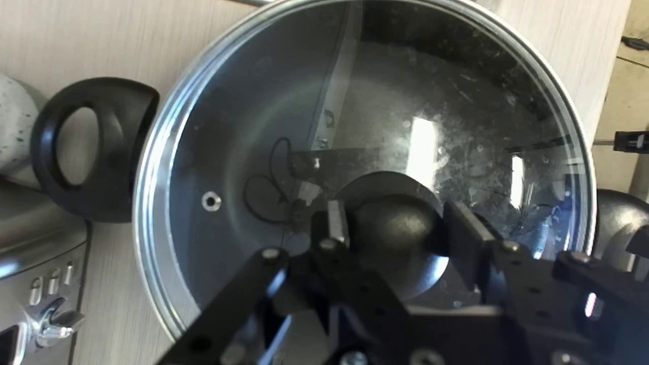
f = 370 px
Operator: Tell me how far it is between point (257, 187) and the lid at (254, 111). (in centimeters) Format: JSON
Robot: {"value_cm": 4.2}
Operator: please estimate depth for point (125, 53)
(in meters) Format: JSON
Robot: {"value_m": 0.299}
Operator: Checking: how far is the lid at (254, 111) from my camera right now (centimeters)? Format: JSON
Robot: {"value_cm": 20.3}
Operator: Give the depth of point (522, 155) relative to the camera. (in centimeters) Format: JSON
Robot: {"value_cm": 21.0}
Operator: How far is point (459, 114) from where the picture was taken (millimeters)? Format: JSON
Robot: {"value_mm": 207}
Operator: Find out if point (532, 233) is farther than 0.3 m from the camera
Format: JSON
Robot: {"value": false}
